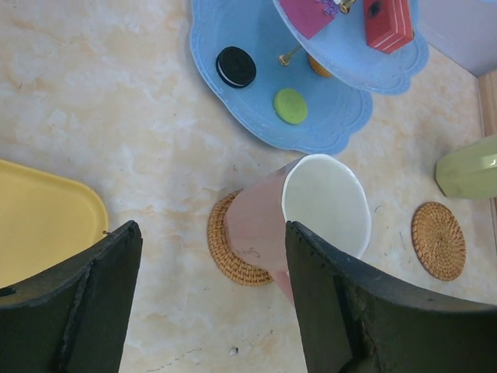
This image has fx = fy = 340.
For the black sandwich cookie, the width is 0.045 m.
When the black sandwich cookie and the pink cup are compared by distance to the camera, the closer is the pink cup.
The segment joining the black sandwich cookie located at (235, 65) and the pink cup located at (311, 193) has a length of 0.175 m.
